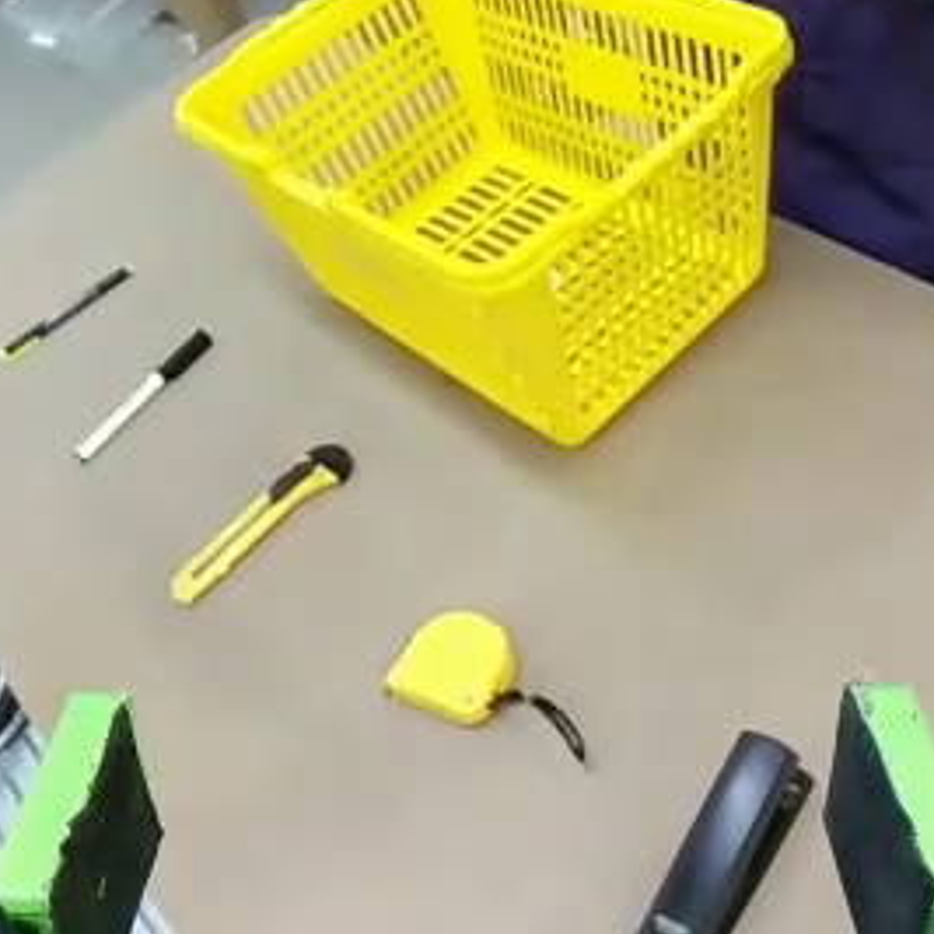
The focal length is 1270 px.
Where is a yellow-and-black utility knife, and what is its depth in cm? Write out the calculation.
Pixel: (264, 522)
Opposite edges: (172, 590), (344, 452)
Apparent size = √((344 - 172)² + (590 - 452)²) = 221 px
Actual size ≈ 14.2 cm
Distance from the camera = focal length × actual size / apparent size = 1270 × 14.2 / 221 = 81.6 cm
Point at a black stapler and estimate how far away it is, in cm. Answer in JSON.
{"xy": [722, 858], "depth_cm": 52.3}
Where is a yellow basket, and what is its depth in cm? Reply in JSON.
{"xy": [498, 159], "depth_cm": 99.4}
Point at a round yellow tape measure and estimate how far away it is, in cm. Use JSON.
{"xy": [460, 669], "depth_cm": 66.4}
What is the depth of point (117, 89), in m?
3.274
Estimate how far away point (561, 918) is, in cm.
57.0
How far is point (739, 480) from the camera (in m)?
0.724
